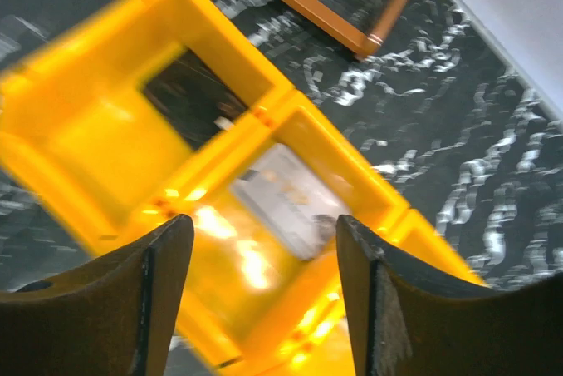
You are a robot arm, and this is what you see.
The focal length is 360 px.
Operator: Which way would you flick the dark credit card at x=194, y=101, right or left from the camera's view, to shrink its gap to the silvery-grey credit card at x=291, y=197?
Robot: right
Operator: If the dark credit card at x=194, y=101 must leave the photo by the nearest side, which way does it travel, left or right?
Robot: left
